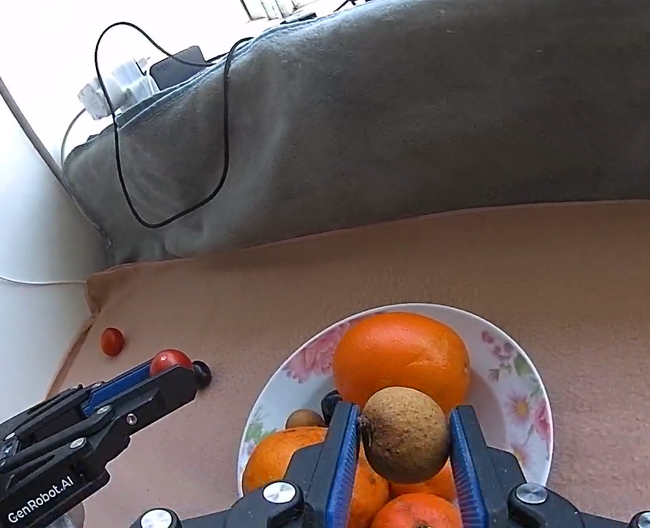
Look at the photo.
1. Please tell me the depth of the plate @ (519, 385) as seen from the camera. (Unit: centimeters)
18.3 cm
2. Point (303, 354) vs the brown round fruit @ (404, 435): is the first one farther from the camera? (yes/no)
yes
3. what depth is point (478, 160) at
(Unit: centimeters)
27.4 cm
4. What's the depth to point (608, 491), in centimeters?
13.9 cm
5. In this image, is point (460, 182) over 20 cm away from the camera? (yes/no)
yes
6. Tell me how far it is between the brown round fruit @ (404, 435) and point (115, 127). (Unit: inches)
16.0 in
